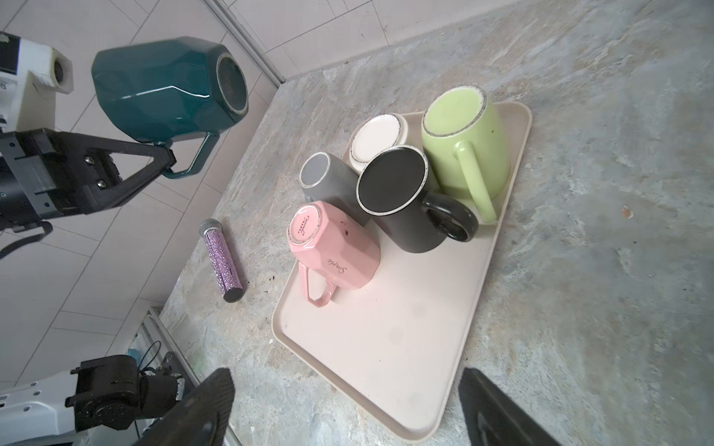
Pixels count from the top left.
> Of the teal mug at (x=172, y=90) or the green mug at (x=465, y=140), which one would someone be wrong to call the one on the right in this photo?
the teal mug
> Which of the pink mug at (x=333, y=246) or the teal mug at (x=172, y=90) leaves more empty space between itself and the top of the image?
the pink mug
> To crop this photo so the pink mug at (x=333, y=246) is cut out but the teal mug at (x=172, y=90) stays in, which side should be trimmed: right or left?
right
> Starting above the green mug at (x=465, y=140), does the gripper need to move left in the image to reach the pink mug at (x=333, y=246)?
yes
